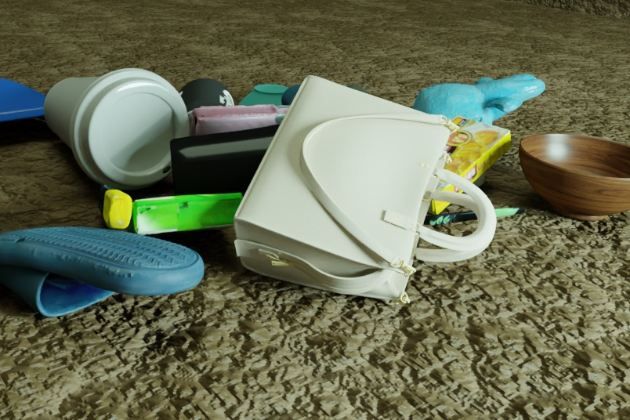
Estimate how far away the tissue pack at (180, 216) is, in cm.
64.1
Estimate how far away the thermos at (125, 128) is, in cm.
83.8
